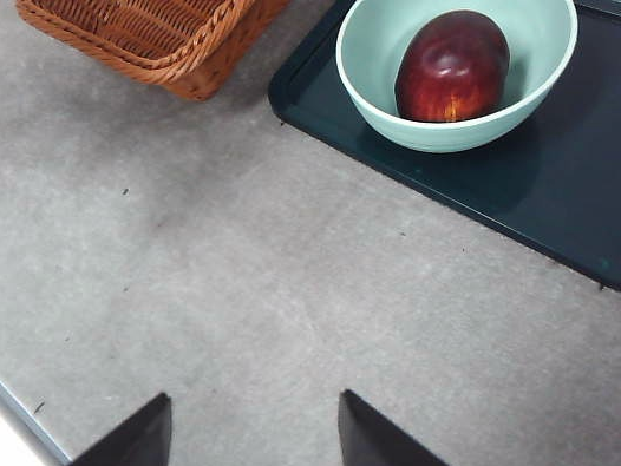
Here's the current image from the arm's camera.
Operator: Distance from the jaw tips to the plum at (452, 66) along the approach axis (mm)? A rough figure will do.
Robot: approx. 191 millimeters
Operator: What's the gripper-frame vertical offset between the gripper's line and the plum at (452, 66) (mm)? A rough figure will do.
Robot: 76 millimeters up
Operator: In this picture, the plum at (452, 66) is left of the gripper or right?
Robot: right
